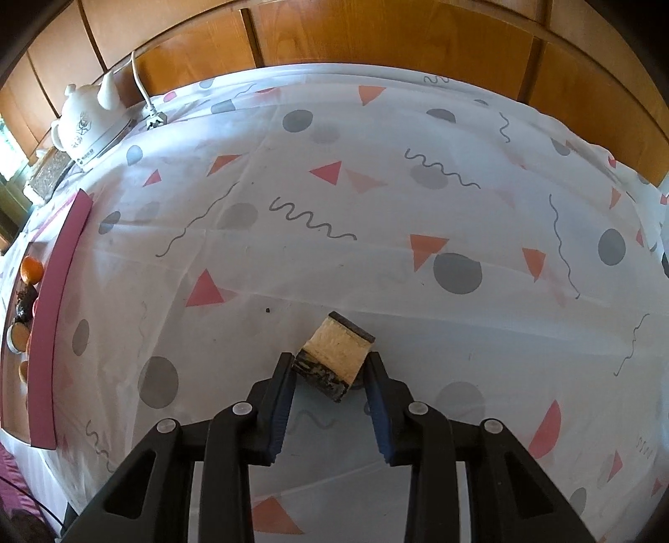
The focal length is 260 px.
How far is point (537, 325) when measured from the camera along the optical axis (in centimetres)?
11.8

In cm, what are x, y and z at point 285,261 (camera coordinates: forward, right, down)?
(15.0, -2.6, -1.8)

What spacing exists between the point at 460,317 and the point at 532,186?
0.500ft

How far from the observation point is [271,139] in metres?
0.207

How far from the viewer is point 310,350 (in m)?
0.103

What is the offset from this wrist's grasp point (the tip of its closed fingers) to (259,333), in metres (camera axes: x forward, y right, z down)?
(0.002, -0.038, -0.014)

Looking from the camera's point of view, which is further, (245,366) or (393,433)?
(245,366)

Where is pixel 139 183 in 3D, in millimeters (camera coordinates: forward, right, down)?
(204, -206, -117)

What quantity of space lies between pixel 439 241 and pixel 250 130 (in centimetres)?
21.0

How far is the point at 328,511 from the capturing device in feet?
0.288

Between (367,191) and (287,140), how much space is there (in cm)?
9.9

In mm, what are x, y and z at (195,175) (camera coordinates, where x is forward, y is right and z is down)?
(197, -124, -108)

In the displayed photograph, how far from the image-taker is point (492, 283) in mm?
132

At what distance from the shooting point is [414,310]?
0.427 ft

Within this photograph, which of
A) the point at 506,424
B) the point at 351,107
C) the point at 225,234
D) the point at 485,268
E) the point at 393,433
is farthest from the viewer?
the point at 351,107

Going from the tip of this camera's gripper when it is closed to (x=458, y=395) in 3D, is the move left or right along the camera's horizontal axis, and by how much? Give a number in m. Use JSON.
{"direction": "right", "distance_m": 0.063}

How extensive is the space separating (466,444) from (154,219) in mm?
252

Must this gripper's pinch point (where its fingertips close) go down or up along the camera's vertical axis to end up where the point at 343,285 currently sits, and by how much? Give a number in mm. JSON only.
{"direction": "up", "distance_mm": 40}

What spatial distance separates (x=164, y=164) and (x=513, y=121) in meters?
0.361

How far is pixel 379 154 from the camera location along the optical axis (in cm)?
18.9

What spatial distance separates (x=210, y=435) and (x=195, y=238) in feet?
0.473

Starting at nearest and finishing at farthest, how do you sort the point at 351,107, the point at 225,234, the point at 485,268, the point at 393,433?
the point at 393,433 < the point at 485,268 < the point at 225,234 < the point at 351,107

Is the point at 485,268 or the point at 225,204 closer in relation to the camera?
the point at 485,268

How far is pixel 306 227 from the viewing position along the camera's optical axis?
160 millimetres

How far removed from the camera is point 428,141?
0.187 meters

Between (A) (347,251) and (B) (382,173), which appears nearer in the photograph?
(A) (347,251)

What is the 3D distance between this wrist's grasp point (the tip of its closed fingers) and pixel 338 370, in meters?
0.031
